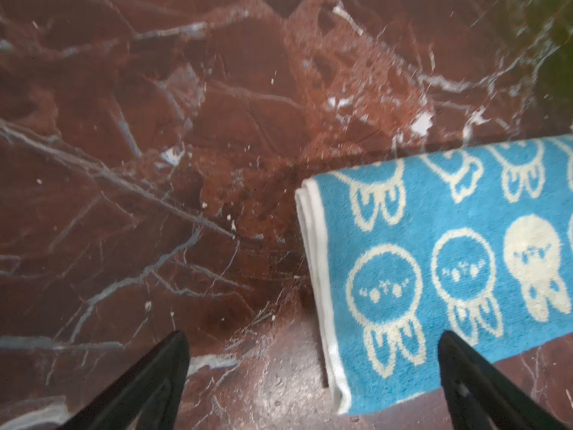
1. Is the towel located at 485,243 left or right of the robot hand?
right
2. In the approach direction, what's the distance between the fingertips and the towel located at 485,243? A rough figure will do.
8 centimeters
